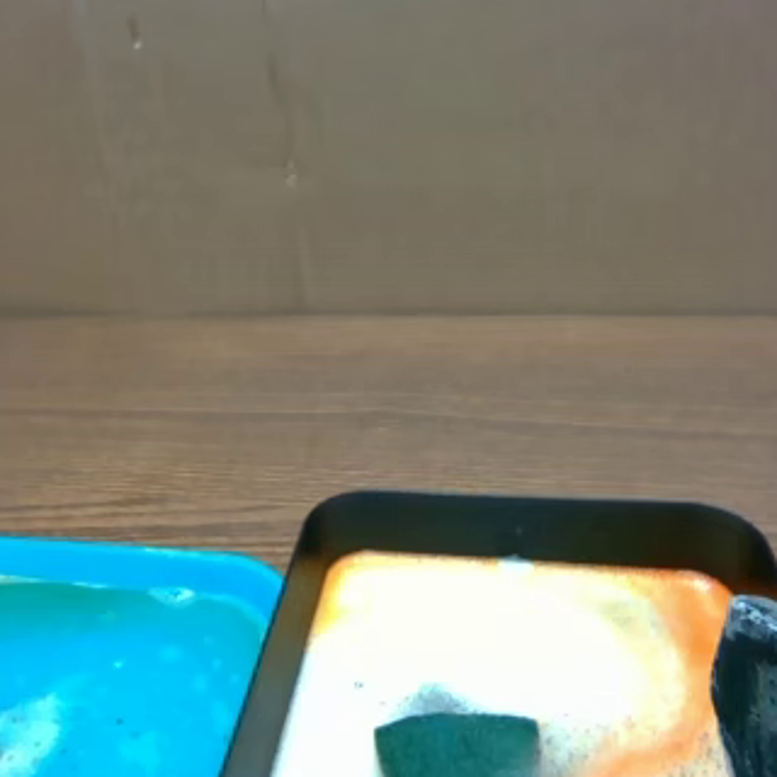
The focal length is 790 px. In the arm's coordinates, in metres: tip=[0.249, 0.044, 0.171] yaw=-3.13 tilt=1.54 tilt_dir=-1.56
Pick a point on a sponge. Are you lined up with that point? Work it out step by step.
Sponge: at (455, 749)
Spot straight below the gripper: below the picture
Offset right in the picture: about 0.025 m
Offset up in the picture: about 0.097 m
Picture right, in the arm's axes = (cos(yaw), sin(yaw)) = (cos(-3.13), sin(-3.13)) = (-1.000, -0.012)
Picture up, in the arm's axes = (-sin(yaw), cos(yaw)) = (0.012, -1.000)
Move = offset right * picture right + offset up * picture up = 0.025 * (-1.000, -0.012) + 0.097 * (0.012, -1.000) = (-0.024, -0.097) m
Target = tip + move = (0.249, 0.044) + (-0.024, -0.097) = (0.225, -0.053) m
Distance to move = sqrt((-0.024)^2 + (-0.097)^2) = 0.100 m
Lined up (within 0.02 m)? 0.100 >= 0.02, so no
